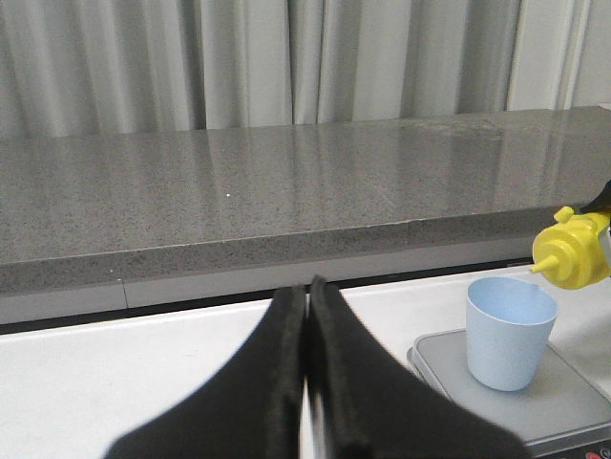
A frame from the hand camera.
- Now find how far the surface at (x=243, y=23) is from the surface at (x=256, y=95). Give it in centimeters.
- 16.3 centimeters
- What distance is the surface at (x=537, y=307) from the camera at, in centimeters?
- 42.9 centimeters
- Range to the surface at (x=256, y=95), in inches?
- 45.2 inches
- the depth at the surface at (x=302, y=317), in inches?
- 4.2 inches
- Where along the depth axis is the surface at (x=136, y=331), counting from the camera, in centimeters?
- 58.0 centimeters
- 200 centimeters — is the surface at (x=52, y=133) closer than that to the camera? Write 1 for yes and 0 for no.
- 1
